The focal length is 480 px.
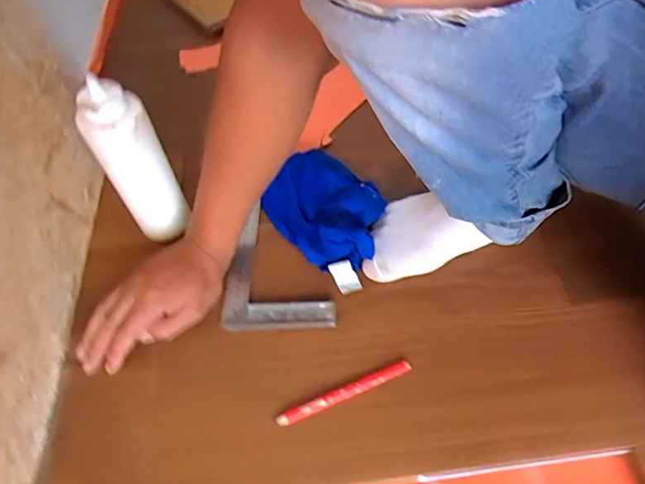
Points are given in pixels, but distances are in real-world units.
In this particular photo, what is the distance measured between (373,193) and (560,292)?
0.816ft

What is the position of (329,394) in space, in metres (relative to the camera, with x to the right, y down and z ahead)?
(0.009, 0.152, 0.475)

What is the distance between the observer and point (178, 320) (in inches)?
20.19

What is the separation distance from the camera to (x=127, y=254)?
24.11 inches

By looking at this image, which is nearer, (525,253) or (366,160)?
(525,253)

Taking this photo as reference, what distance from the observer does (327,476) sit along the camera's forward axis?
0.44 meters

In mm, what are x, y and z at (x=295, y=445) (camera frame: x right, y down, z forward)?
(-23, 193, 454)

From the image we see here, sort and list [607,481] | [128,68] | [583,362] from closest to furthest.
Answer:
[607,481], [583,362], [128,68]

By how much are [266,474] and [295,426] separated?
0.159 ft

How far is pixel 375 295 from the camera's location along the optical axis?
550mm

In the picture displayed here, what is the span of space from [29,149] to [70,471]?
317 mm

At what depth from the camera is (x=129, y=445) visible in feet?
1.54

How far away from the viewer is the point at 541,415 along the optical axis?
1.526 ft

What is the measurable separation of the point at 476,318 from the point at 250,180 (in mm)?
289

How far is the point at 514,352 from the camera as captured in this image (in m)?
0.51

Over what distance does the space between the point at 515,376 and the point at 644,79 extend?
0.32 m

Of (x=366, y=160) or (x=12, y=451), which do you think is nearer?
(x=12, y=451)

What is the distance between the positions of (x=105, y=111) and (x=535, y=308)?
0.49 meters

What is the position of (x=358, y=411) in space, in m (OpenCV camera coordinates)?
(0.037, 0.168, 0.470)

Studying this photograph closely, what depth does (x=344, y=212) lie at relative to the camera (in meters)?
0.56

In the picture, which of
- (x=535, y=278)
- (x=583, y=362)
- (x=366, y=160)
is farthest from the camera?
(x=366, y=160)

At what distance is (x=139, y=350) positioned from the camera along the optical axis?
0.51 m
